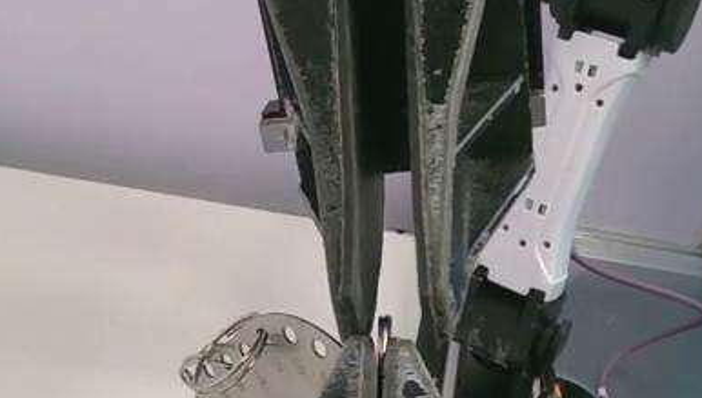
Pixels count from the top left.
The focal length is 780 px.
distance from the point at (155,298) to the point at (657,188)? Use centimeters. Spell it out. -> fifty-seven centimetres
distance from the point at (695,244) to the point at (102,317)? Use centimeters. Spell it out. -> sixty-seven centimetres
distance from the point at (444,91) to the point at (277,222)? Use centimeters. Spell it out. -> seventy-seven centimetres
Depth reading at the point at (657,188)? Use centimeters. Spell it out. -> eighty-eight centimetres
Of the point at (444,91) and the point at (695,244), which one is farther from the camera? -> the point at (695,244)
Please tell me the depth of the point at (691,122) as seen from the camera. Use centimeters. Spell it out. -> eighty-four centimetres
